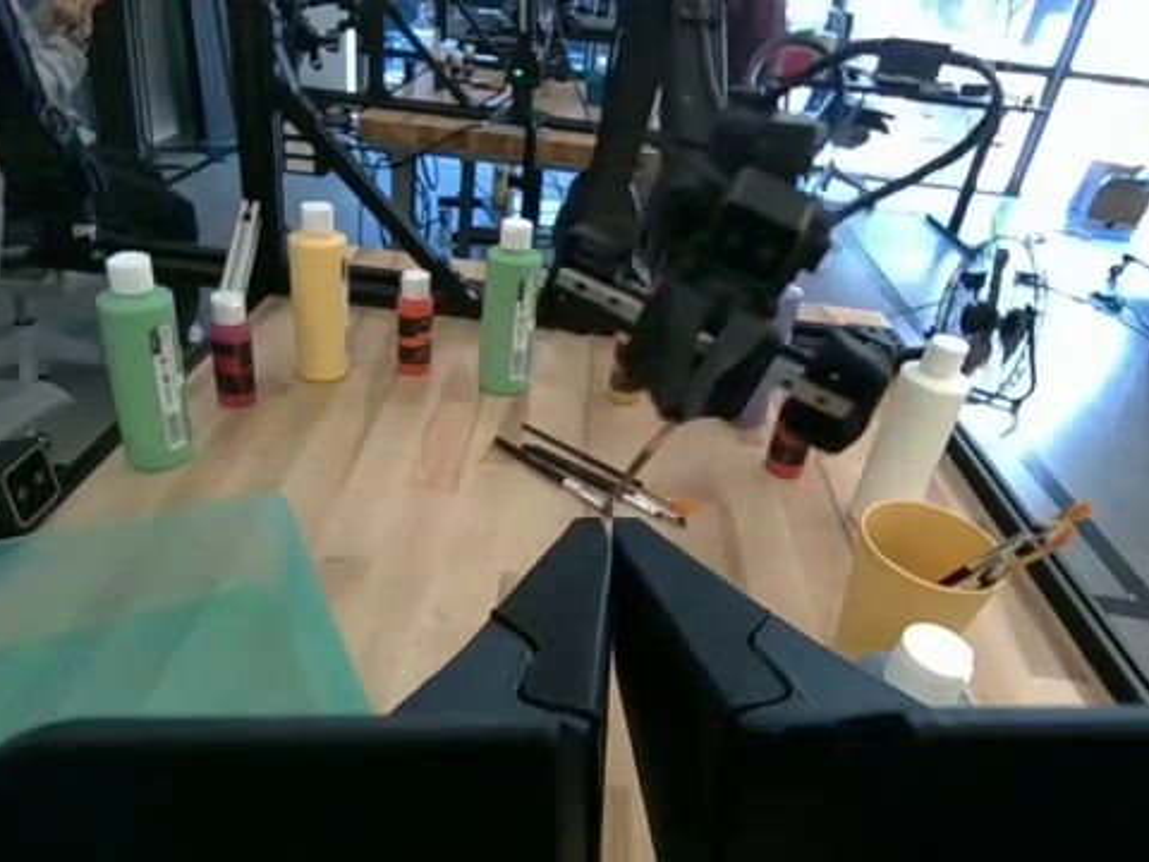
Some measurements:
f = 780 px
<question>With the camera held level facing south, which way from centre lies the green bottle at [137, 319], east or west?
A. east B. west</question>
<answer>A</answer>
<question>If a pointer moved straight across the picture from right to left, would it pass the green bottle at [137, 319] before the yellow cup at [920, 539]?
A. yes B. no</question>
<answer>B</answer>
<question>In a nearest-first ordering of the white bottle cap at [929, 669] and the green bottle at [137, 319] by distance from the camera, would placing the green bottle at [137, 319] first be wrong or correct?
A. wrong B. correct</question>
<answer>A</answer>
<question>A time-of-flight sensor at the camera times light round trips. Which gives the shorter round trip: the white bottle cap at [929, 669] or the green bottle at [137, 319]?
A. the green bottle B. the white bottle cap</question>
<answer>B</answer>
